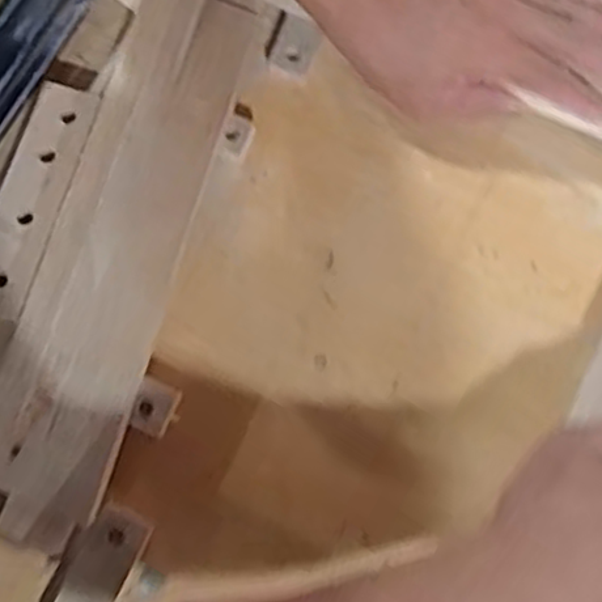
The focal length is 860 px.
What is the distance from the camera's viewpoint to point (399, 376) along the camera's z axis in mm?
520

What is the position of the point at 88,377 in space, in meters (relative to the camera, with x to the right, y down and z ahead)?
(-0.114, 0.040, 0.474)

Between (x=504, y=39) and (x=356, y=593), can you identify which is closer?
(x=356, y=593)

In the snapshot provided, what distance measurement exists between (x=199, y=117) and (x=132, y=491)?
21.8 cm

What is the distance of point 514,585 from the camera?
415 millimetres

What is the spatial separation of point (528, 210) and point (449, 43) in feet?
0.421

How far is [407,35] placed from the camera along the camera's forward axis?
0.462 m

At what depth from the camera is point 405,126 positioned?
541 millimetres

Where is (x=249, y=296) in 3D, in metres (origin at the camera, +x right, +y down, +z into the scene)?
(-0.031, -0.004, 0.523)

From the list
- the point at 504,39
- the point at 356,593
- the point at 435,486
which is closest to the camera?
the point at 356,593

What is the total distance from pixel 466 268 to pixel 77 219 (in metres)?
0.234

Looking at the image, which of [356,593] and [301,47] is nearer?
[356,593]

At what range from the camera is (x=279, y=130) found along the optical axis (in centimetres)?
53.6

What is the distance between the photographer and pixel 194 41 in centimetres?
51.1

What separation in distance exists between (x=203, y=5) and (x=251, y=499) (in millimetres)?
292

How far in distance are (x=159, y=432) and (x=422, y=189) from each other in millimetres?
214

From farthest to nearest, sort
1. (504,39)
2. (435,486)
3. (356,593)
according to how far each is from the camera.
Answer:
(435,486), (504,39), (356,593)

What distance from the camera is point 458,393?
519 mm

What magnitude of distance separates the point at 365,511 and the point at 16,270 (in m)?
0.239

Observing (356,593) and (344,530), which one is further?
(344,530)

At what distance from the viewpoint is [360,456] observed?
512mm

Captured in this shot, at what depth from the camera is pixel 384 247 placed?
53.1cm

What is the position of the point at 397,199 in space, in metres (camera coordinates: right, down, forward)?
(0.060, -0.064, 0.535)
